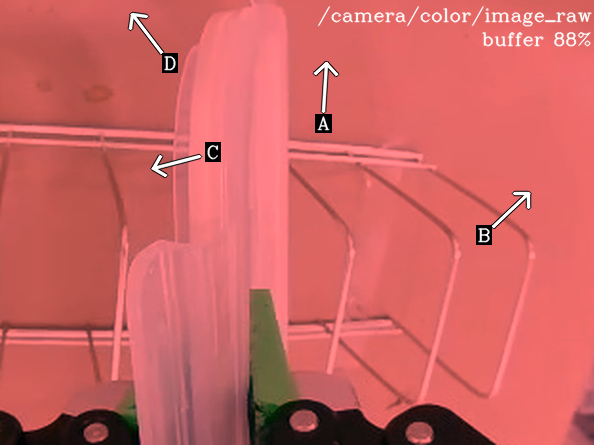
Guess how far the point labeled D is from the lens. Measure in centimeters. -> Roughly 26.6 centimeters.
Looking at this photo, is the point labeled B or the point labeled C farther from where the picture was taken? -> The point labeled B.
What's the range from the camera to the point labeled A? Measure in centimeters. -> Roughly 30.1 centimeters.
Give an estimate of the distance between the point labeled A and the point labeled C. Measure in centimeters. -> Roughly 8.9 centimeters.
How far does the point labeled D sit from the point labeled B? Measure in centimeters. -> Roughly 22.3 centimeters.
